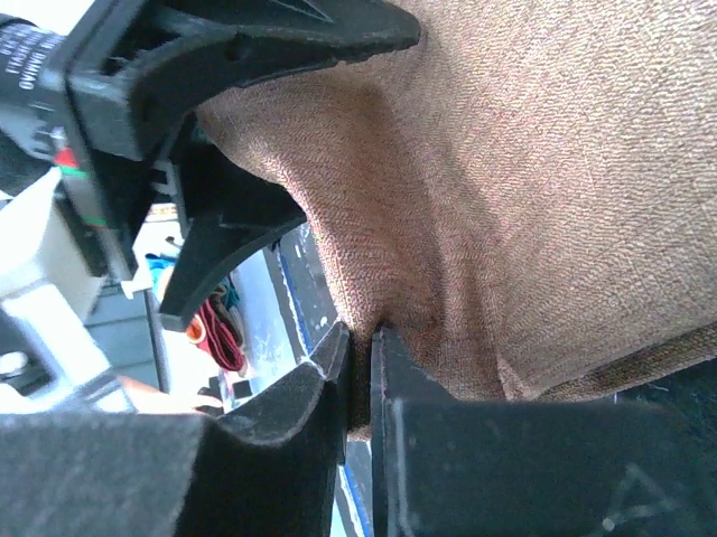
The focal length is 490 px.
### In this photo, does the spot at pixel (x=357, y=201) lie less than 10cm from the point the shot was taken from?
No.

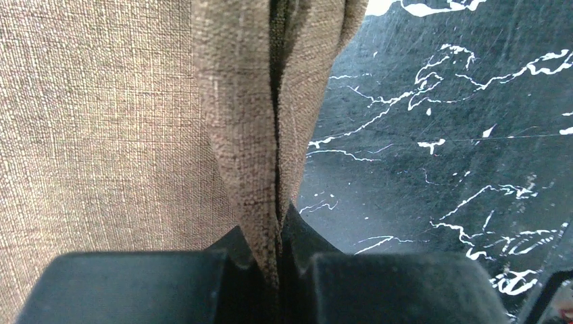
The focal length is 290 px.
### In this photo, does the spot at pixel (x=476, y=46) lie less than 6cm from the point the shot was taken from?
No.

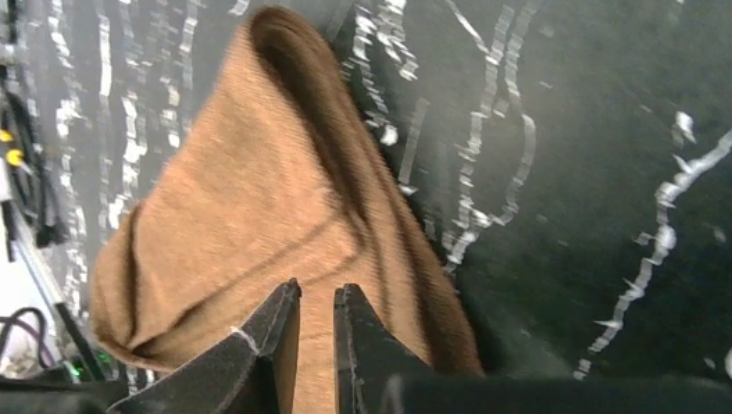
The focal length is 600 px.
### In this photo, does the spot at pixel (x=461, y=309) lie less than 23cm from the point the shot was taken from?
Yes.

